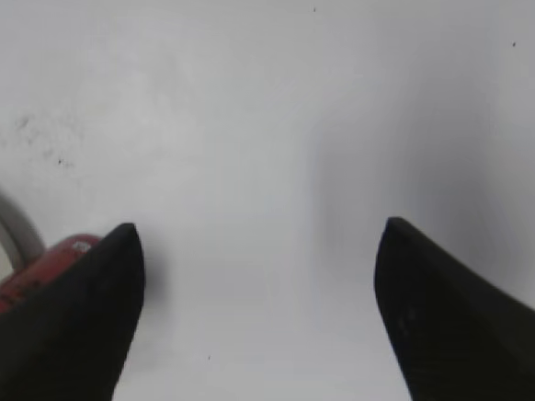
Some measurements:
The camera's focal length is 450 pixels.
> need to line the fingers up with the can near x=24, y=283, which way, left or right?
Left
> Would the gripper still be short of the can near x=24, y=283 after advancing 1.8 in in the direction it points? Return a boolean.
True
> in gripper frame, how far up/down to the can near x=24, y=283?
3.7 in down
